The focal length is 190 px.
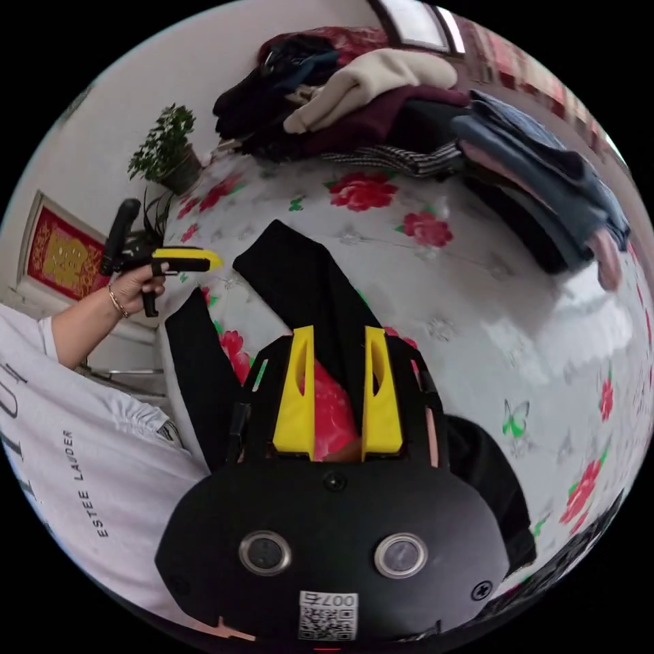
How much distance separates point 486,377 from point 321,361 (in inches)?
7.71

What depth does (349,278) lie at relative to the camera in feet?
0.820

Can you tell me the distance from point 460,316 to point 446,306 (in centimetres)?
2.1

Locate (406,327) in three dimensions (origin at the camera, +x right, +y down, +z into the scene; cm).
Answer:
(9.1, -0.8, 21.2)

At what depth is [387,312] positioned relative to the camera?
223 mm

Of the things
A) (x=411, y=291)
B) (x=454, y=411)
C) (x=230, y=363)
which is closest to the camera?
(x=454, y=411)

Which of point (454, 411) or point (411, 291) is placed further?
point (411, 291)

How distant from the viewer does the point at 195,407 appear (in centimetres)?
26.0

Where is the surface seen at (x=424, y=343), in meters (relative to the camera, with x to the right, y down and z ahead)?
(0.109, 0.010, 0.201)

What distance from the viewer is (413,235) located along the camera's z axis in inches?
9.55

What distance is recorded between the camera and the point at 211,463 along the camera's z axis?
22.4 cm

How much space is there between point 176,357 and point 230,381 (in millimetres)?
159

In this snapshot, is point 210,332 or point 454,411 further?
point 210,332

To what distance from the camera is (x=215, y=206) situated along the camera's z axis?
45.0 cm

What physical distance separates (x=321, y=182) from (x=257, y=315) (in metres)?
0.318

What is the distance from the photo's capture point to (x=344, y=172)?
32.7 centimetres

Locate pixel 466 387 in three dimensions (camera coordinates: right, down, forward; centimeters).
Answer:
(15.3, 6.0, 17.4)

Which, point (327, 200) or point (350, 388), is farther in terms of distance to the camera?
point (327, 200)

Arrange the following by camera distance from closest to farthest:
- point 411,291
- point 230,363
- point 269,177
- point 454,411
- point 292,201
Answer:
point 454,411 < point 411,291 < point 230,363 < point 292,201 < point 269,177

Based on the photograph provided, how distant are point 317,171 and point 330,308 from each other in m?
0.370

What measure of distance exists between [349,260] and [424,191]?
0.681 feet

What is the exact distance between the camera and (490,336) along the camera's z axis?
0.588ft

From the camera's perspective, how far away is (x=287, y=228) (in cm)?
31.2
